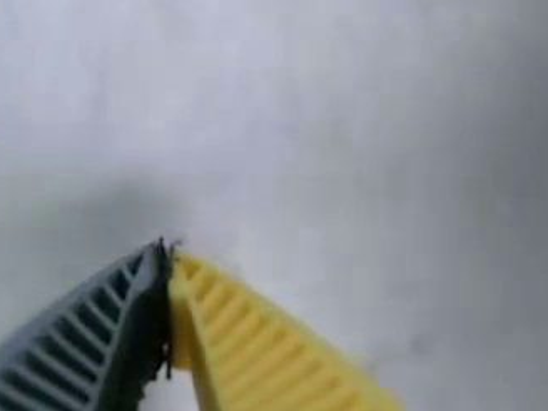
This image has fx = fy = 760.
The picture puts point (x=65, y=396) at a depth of 9.3 cm.
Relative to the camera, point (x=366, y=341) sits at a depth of 13.5 cm.
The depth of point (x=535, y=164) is 13.6 cm.
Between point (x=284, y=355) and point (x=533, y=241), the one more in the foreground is point (x=284, y=355).
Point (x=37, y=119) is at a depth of 13.1 cm.
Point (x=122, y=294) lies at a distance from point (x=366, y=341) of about 4.4 cm.
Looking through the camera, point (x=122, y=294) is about 11.6 cm away.
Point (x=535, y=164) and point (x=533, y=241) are 1.3 cm apart.
